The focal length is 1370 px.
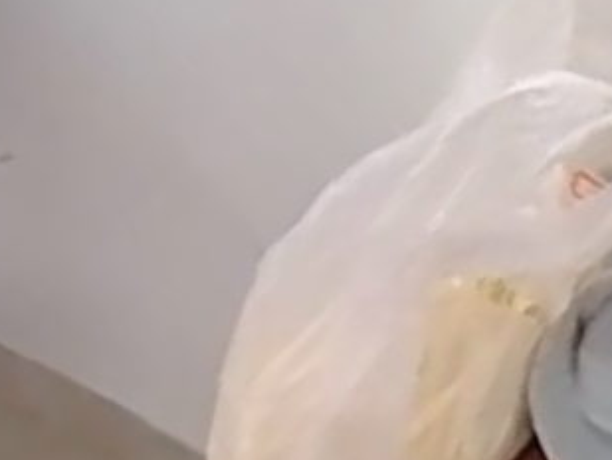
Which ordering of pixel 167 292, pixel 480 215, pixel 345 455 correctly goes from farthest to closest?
pixel 167 292 → pixel 345 455 → pixel 480 215

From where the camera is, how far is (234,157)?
145.5 centimetres

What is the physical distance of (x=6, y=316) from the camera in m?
1.489

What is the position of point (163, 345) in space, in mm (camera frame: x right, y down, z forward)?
(-158, 128, 1515)

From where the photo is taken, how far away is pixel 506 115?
0.508 meters

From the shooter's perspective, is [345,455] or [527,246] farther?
[345,455]

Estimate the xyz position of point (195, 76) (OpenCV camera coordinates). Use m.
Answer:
(-0.116, -0.160, 1.411)

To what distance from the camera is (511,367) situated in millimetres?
711

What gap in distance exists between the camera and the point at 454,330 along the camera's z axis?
71.0 cm

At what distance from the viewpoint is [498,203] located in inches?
21.01

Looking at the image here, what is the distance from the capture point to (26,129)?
1.392m

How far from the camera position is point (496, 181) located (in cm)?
52.9

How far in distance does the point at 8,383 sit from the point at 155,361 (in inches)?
6.38

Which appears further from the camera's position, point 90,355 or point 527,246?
point 90,355

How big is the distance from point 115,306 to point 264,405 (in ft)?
2.873

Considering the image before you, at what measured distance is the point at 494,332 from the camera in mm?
706

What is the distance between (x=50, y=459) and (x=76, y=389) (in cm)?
8.3

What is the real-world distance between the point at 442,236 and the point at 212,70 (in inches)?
35.59

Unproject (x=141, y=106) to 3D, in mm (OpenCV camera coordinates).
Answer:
(-171, -129, 1412)

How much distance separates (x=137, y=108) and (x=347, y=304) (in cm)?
85.7

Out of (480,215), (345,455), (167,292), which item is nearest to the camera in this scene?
(480,215)

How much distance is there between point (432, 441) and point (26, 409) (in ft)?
2.884
